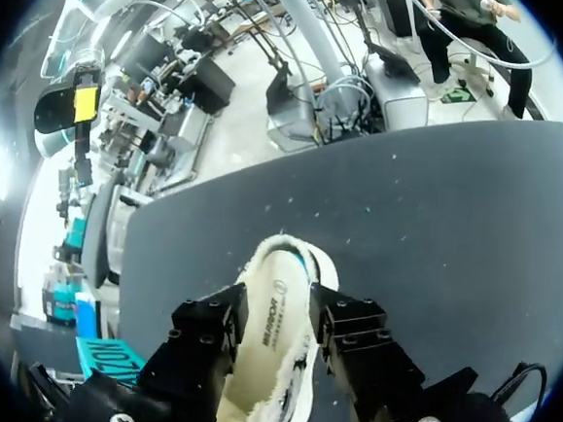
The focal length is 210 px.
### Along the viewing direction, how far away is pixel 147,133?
183.3 cm

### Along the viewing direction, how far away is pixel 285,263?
15.8 cm

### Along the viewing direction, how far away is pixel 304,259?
14.8 cm

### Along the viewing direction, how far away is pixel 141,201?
108.4 cm

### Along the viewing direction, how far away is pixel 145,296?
34.3 cm

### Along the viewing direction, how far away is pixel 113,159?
273.7 cm

